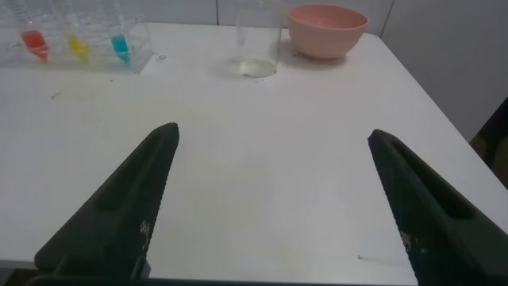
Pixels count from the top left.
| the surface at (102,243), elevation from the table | 0.15m |
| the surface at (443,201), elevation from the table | 0.15m |
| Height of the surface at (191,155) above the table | 0.00m |
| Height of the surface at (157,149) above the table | 0.15m |
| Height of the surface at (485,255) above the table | 0.15m |
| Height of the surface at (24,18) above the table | 0.08m |
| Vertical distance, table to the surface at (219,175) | 0.00m |
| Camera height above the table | 0.22m |
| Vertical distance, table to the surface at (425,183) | 0.15m |
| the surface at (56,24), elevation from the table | 0.06m |
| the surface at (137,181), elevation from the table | 0.15m |
